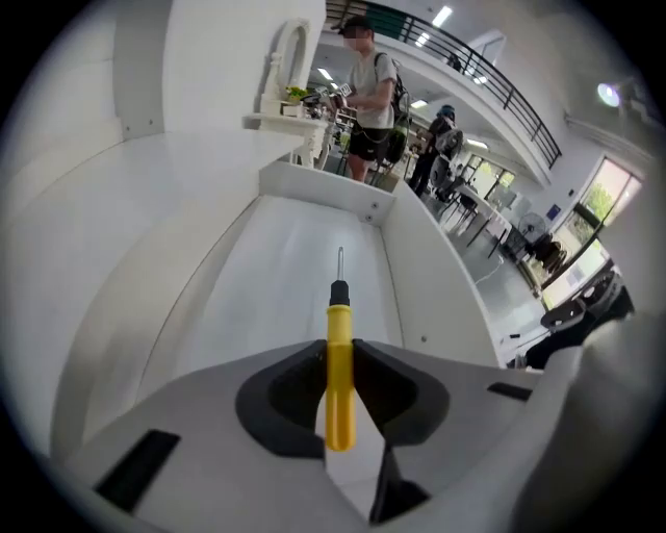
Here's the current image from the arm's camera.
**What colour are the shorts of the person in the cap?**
The shorts are black.

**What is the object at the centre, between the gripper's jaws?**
It is a screwdriver.

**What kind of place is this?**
It is a bright indoor room with white walls and an upper balcony.

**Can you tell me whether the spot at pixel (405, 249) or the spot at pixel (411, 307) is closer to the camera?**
spot at pixel (411, 307)

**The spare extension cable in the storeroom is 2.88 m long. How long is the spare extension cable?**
2.88 m

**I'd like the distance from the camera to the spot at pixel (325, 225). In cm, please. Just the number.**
26.5

